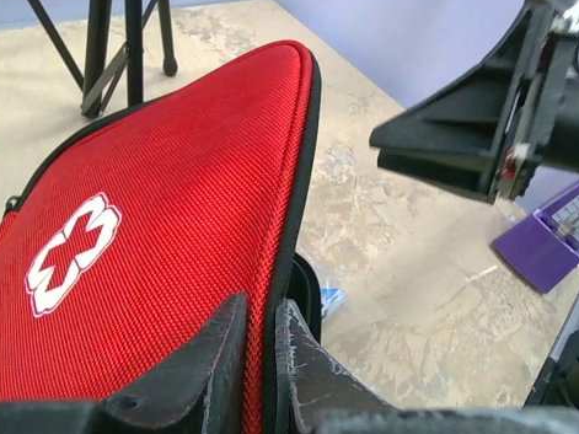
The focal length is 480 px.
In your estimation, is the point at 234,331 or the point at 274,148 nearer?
the point at 234,331

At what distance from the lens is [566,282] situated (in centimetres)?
64.5

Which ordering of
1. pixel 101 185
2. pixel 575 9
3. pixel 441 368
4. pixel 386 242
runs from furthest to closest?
pixel 386 242 → pixel 441 368 → pixel 575 9 → pixel 101 185

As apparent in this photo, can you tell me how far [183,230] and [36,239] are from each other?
105 millimetres

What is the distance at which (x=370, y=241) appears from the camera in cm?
55.4

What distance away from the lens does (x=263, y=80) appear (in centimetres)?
22.5

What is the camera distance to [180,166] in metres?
0.208

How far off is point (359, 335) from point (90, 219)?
314 mm

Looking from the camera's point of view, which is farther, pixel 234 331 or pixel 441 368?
pixel 441 368

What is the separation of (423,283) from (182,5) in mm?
560

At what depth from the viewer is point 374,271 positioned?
526 mm

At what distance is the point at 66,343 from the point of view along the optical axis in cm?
16.8

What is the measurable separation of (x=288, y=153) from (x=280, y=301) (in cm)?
6.1

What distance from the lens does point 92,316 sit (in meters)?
0.169

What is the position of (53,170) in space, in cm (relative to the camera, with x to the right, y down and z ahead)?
(-14.7, -2.9, 29.7)

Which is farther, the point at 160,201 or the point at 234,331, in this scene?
the point at 160,201

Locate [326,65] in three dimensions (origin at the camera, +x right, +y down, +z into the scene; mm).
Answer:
(60, -245, 783)

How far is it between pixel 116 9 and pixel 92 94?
0.876 feet

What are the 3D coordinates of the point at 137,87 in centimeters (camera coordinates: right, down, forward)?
(-12.3, -10.4, 38.6)

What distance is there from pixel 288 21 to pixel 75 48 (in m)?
0.389

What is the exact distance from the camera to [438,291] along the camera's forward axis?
21.24 inches

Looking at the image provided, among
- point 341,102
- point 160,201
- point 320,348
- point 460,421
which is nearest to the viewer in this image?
point 460,421

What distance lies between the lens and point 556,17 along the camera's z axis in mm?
278
